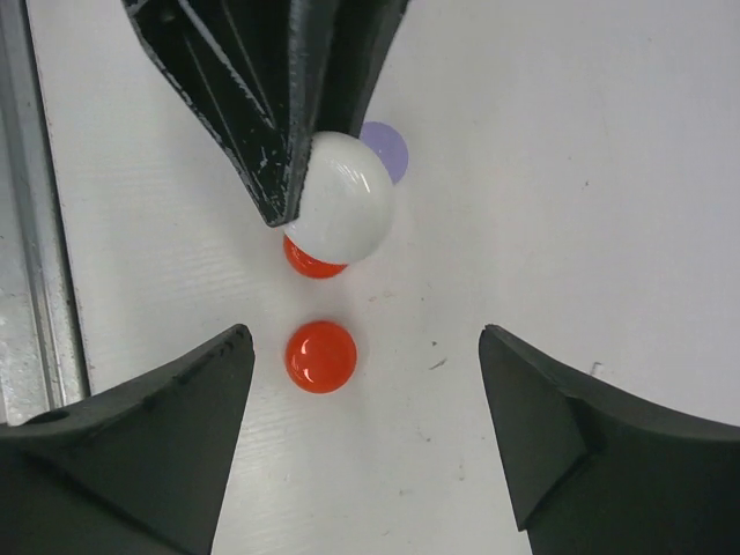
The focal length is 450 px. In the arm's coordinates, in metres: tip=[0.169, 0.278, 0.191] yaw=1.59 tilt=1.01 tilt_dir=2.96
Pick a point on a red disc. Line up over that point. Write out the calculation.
Red disc: at (319, 352)
Spot straight below the gripper: (296, 328)
Error right in the image: about 0.014 m
Error up in the image: about -0.015 m
Image right, in the arm's axes = (cos(yaw), sin(yaw)) = (cos(1.59), sin(1.59)) = (-0.019, 1.000)
Image up, in the arm's axes = (-sin(yaw), cos(yaw)) = (-1.000, -0.019)
Move = error right * image right + error up * image up = 0.014 * (-0.019, 1.000) + (-0.015) * (-1.000, -0.019) = (0.015, 0.014) m
Target = tip + move = (0.169, 0.278) + (0.015, 0.014) = (0.184, 0.292) m
Distance to move = sqrt(0.015^2 + 0.014^2) = 0.021 m
Already lined up (within 0.02 m)? 0.021 >= 0.02, so no
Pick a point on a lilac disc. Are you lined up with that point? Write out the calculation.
Lilac disc: at (378, 135)
Spot straight below the gripper: (296, 328)
Error right in the image: about 0.056 m
Error up in the image: about 0.139 m
Image right, in the arm's axes = (cos(yaw), sin(yaw)) = (cos(1.59), sin(1.59)) = (-0.019, 1.000)
Image up, in the arm's axes = (-sin(yaw), cos(yaw)) = (-1.000, -0.019)
Move = error right * image right + error up * image up = 0.056 * (-0.019, 1.000) + 0.139 * (-1.000, -0.019) = (-0.140, 0.053) m
Target = tip + move = (0.169, 0.278) + (-0.140, 0.053) = (0.029, 0.331) m
Distance to move = sqrt((-0.140)^2 + 0.053^2) = 0.150 m
Lined up (within 0.02 m)? 0.150 >= 0.02, so no
